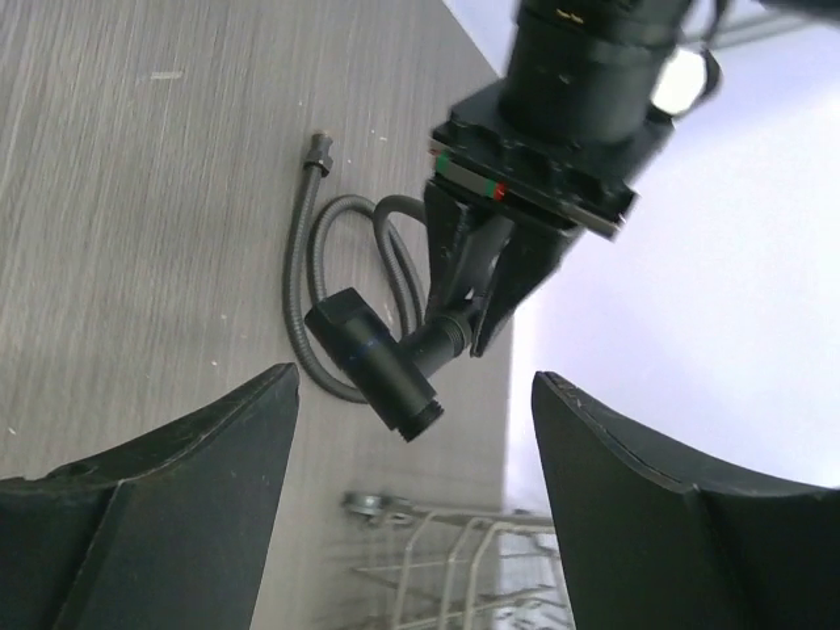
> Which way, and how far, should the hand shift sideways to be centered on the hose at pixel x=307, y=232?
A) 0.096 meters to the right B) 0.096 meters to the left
B
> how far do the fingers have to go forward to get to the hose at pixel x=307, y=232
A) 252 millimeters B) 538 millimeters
A
